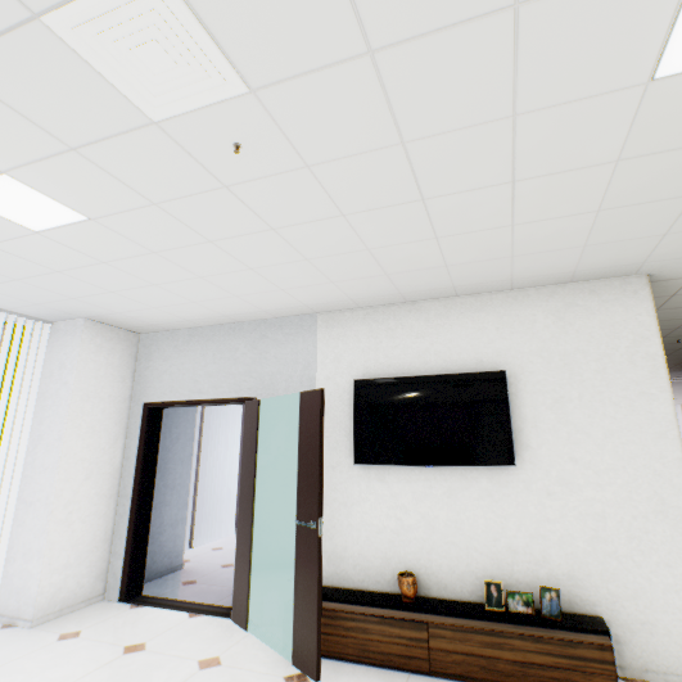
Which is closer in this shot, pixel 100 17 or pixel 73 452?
pixel 100 17

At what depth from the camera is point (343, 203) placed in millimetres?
2427

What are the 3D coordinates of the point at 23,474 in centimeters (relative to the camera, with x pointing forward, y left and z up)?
(451, 331, -139)

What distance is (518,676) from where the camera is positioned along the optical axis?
9.13 ft

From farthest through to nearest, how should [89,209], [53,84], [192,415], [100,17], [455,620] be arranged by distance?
1. [192,415]
2. [455,620]
3. [89,209]
4. [53,84]
5. [100,17]

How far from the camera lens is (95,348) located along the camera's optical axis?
190 inches

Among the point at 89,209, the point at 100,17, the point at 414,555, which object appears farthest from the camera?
the point at 414,555

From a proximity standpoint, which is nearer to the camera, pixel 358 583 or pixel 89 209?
pixel 89 209

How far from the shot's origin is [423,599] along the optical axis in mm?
3438

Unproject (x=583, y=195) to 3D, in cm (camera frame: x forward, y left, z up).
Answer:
(231, -142, 85)

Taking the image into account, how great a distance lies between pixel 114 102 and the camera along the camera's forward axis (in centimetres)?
173

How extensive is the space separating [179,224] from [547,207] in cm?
232

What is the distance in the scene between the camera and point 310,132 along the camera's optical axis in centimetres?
187

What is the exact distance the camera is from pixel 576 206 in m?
2.41

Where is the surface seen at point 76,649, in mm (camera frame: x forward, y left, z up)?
(3579, 2178, -2544)

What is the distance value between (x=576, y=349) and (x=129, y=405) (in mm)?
4977

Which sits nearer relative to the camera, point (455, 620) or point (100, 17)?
point (100, 17)

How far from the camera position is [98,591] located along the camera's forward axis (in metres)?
4.65

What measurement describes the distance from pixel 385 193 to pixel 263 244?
1.04 metres

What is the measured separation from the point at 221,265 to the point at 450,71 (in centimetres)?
228

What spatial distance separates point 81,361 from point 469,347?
414 centimetres

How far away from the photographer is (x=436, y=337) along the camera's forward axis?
3.96m

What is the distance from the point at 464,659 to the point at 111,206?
12.5ft
